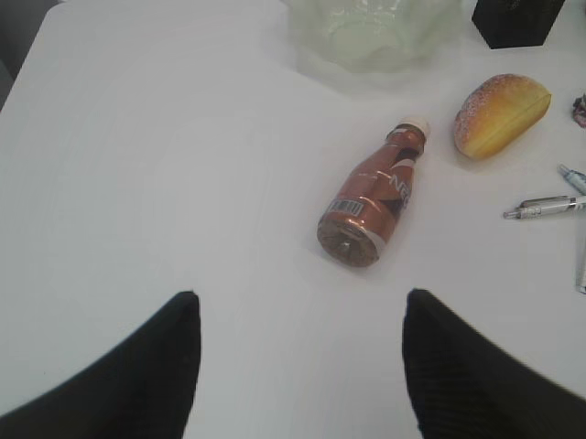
* **hand lateral shift for the coffee located at (371, 202):** right by 5.9cm
* **the coffee located at (371, 202) distance along gripper axis:** 23.8cm
